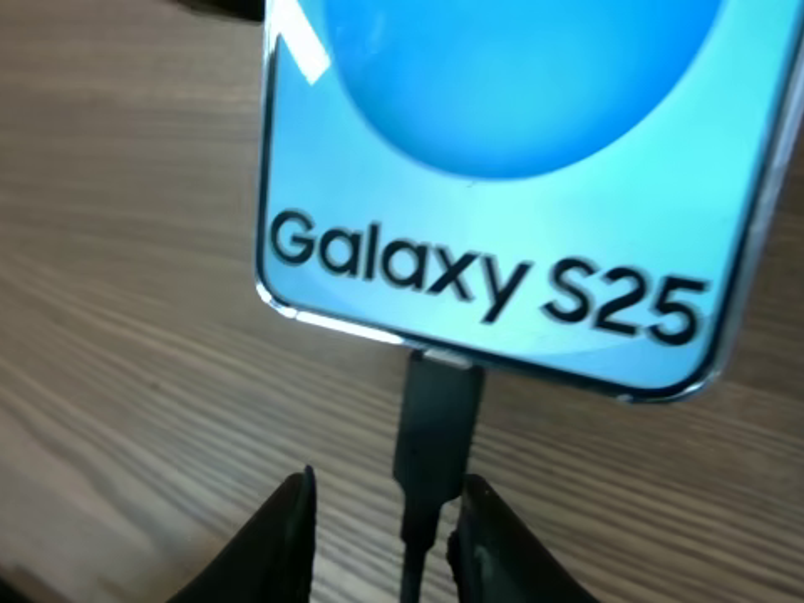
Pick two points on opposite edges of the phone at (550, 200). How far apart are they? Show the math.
Physical size: about 7.1 cm
Edges: (260, 200), (774, 200)
Size in pixels = 774 - 260 = 514 px
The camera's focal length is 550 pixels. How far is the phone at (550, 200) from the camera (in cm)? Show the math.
Distance = focal length * physical size / size in pixels = 550 * 7.1 / 514 = 7.6 cm
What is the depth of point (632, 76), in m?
0.065
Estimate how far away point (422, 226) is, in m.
0.078
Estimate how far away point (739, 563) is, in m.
0.198
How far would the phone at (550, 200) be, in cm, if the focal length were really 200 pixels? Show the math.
Distance = focal length * physical size / size in pixels = 200 * 7.1 / 514 = 2.8 cm
